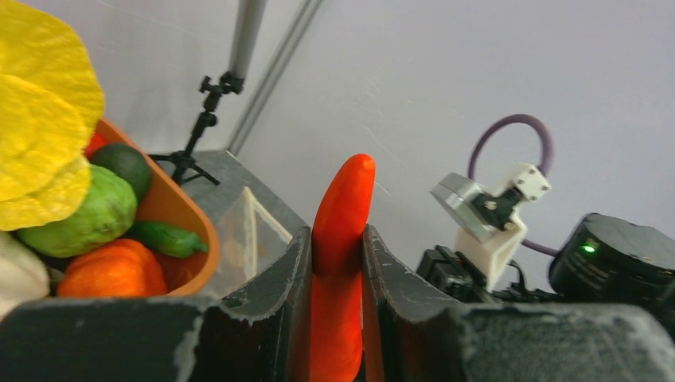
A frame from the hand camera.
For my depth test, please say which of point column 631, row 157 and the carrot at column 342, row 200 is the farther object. point column 631, row 157
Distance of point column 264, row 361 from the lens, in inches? 2.2 inches
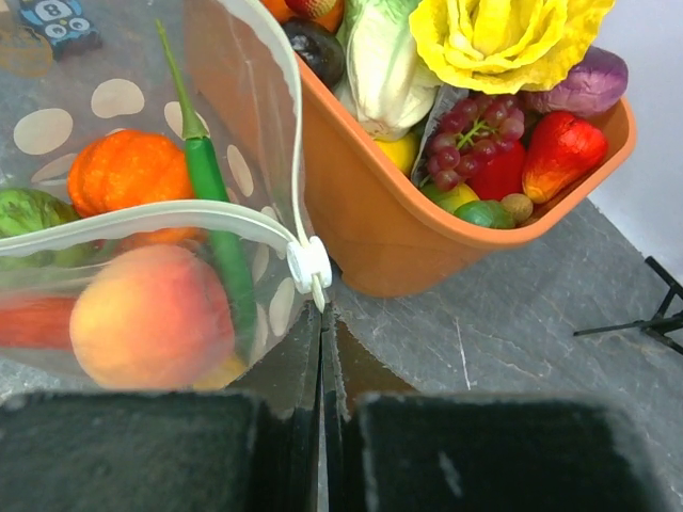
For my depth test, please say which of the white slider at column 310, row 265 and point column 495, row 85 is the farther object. point column 495, row 85
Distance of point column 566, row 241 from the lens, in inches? 21.9 inches
